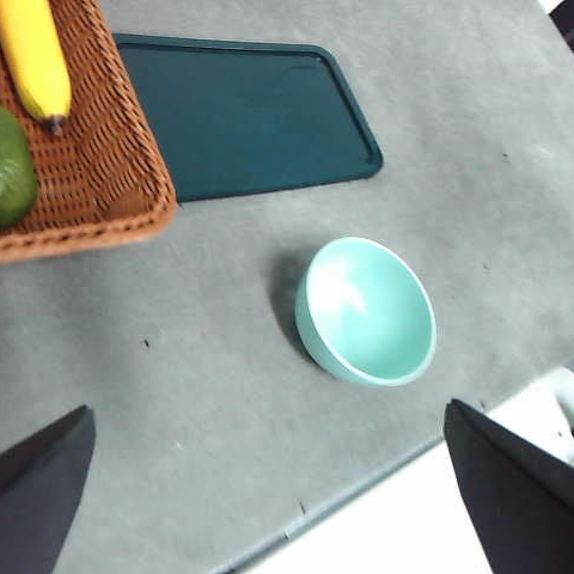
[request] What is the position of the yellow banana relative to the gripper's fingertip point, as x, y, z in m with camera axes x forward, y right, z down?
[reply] 0.250, -0.170, -0.208
